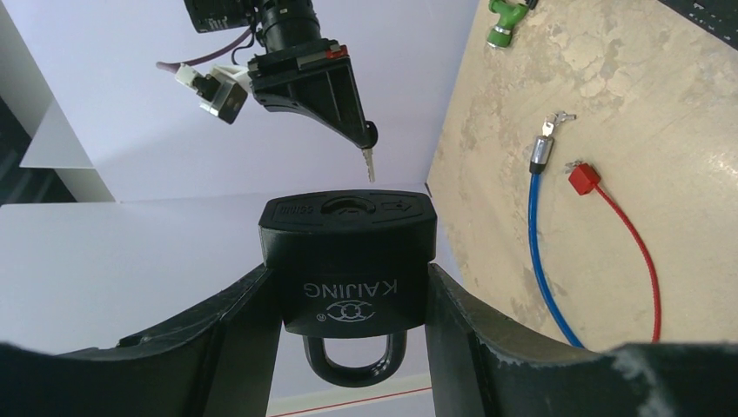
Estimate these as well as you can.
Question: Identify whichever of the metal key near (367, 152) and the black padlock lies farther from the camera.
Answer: The metal key.

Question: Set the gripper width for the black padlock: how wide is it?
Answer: Around 4.9 cm.

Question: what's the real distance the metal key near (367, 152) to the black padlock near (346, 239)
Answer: Around 28.0 cm.

